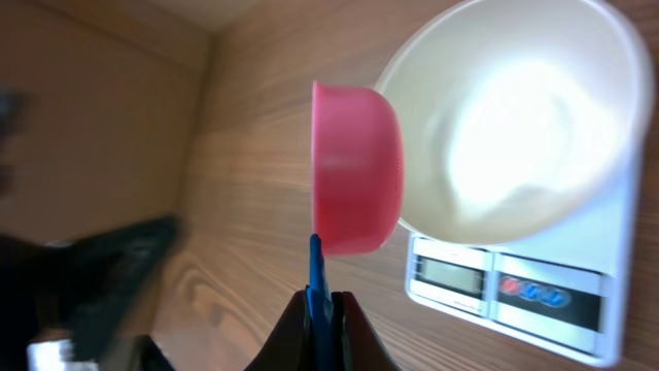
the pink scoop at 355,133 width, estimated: 3.1 cm
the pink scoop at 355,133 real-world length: 5.9 cm
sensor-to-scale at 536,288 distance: 24.0 cm
